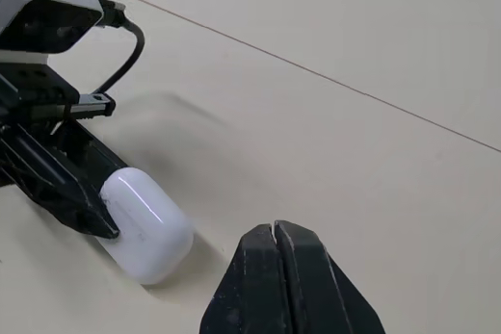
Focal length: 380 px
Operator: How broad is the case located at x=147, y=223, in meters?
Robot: About 0.052m
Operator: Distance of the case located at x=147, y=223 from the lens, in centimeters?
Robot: About 17.2cm
